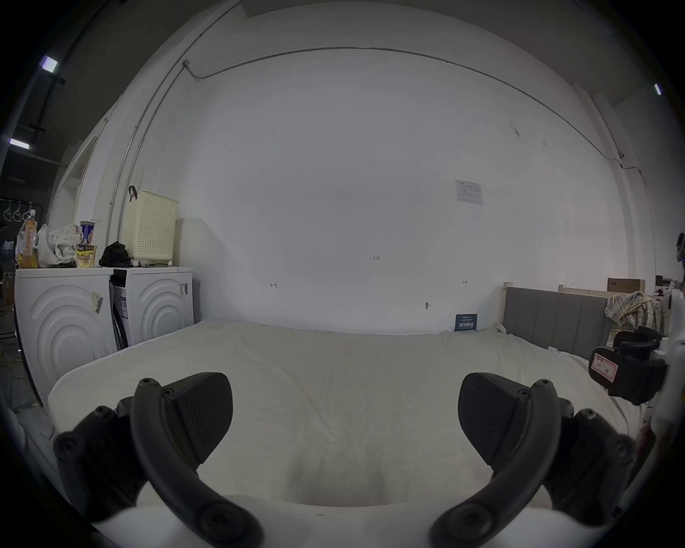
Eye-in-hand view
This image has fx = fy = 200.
Point 500,321 lies at roughly 1.11 metres from the camera.
Measured in 3D, the distance from point 371,320 to point 500,321 is 0.92 metres.
The camera is separated from point 358,339 by 1.04 metres.
Seen from the camera, point 312,131 lies at a depth of 1.24 metres.
By my estimate, point 401,257 is 1.22 metres from the camera.
Looking through the camera, point 275,118 is about 1.25 metres away.
The distance from the camera to point 292,376 is 0.60 metres.
From where the picture was taken, point 371,320 is about 1.23 metres away.
